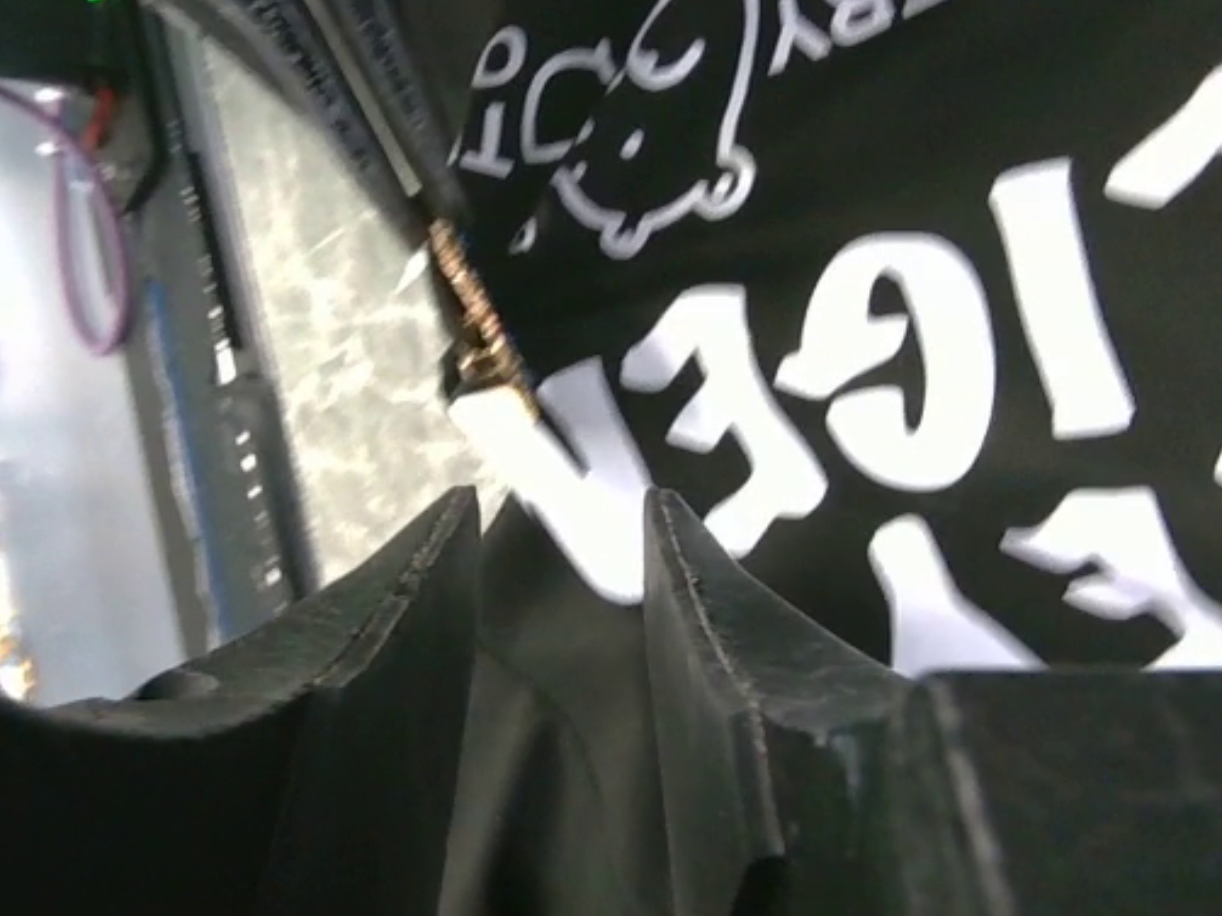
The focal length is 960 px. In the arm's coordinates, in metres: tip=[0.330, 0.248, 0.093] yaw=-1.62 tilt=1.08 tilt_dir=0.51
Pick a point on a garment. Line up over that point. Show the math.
Garment: pixel (904, 151)
Where the gripper would land: (738, 481)
Error right in the image: about 0.025 m
Error up in the image: about 0.060 m
Image right, in the arm's axes = (cos(yaw), sin(yaw)) = (cos(-1.62), sin(-1.62)) = (-0.049, -0.999)
Image up, in the arm's axes = (-sin(yaw), cos(yaw)) = (0.999, -0.049)
Move = error right * image right + error up * image up = 0.025 * (-0.049, -0.999) + 0.060 * (0.999, -0.049) = (0.059, -0.028) m
New position = tip + move = (0.330, 0.248) + (0.059, -0.028) = (0.389, 0.220) m
Length of the move = sqrt(0.059^2 + (-0.028)^2) = 0.065 m
Lined up already (within 0.02 m)? 0.065 >= 0.02, so no
